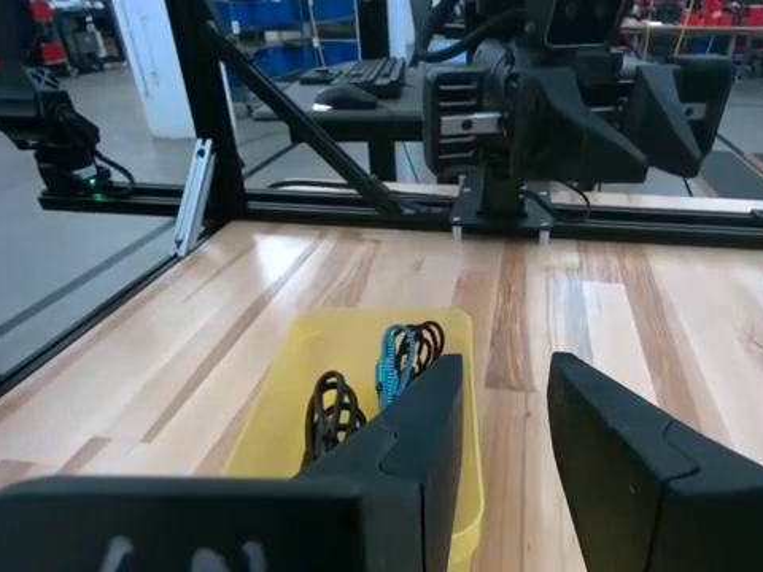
Which way is the tray at (286, 428) from the hand, and how far along each of the hand's axes, in meters? Count right and up and forward as positive.
=> -0.118, -0.138, +0.174
